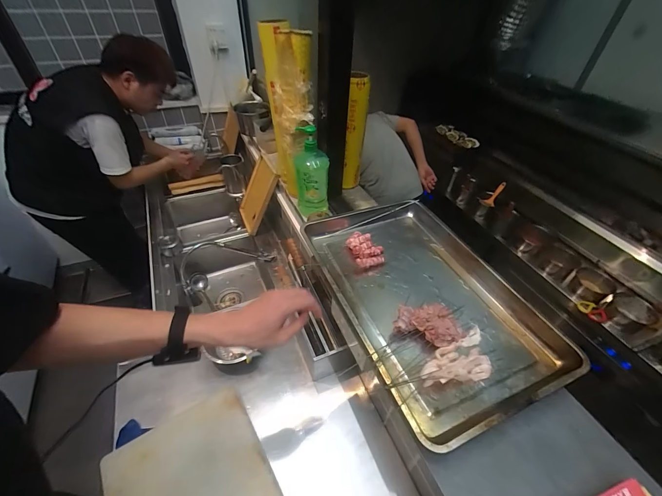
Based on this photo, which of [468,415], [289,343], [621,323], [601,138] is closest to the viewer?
[468,415]

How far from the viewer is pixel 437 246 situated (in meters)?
0.825

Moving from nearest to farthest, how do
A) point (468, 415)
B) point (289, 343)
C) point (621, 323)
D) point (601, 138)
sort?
1. point (468, 415)
2. point (289, 343)
3. point (621, 323)
4. point (601, 138)

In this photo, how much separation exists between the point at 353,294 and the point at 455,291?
242mm

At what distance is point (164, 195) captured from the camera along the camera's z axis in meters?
1.312

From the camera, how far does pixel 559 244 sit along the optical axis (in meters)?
1.403

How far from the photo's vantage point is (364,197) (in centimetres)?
107.3

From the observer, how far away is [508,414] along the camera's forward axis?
49.5 centimetres

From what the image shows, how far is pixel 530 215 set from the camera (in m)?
1.485

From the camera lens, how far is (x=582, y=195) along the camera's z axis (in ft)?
4.688

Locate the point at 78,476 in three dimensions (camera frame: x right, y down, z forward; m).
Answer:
(-0.512, 0.462, 0.618)

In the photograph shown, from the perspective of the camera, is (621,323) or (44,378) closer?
(44,378)

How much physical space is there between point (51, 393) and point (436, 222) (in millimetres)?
1022

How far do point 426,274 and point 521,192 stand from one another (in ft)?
3.551

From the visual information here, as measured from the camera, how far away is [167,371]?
0.805 meters

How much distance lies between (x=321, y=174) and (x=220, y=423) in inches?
26.25

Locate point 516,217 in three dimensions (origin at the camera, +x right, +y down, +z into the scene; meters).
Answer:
(0.924, -0.156, 1.526)

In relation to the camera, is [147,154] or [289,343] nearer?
[289,343]

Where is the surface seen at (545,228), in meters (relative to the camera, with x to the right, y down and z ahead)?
(0.998, -0.093, 1.423)

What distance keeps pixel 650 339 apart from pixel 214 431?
5.173 feet

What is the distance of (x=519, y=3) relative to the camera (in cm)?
170.4

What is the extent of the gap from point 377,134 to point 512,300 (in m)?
1.067

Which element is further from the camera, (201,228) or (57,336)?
(201,228)
